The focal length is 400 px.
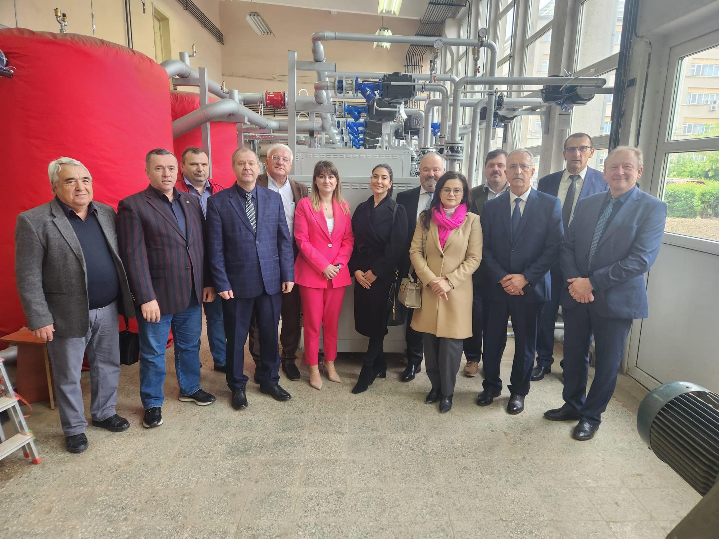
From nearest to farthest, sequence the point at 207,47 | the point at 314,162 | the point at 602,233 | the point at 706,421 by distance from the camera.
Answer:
1. the point at 706,421
2. the point at 602,233
3. the point at 314,162
4. the point at 207,47

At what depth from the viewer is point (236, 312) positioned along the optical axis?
2.49m

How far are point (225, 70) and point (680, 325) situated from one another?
13059 mm

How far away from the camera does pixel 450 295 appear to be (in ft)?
7.90

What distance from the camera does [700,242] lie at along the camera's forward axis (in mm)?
2436

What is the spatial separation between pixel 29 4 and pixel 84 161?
130 inches

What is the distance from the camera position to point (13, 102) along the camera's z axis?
261 cm

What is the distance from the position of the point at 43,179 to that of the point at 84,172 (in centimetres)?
107

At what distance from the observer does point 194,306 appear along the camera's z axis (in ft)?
8.09

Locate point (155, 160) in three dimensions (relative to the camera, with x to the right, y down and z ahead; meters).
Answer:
(-1.12, -0.60, 2.20)

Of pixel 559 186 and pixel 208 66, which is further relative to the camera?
pixel 208 66

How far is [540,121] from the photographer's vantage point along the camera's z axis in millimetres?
5508

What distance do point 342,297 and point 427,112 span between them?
383cm

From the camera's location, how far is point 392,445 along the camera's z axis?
2.17 metres

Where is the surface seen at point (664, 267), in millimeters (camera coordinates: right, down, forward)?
(2059, -11, 2709)

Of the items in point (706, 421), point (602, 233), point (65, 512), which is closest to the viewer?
point (706, 421)

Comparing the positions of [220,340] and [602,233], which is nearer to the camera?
[602,233]

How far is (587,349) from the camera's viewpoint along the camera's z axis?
92.9 inches

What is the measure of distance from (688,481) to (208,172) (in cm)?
282

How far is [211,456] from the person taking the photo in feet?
6.82

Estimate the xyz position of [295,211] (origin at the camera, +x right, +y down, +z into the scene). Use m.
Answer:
(-0.44, -0.40, 2.77)

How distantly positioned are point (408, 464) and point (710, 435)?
1.35m

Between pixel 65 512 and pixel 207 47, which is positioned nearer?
pixel 65 512
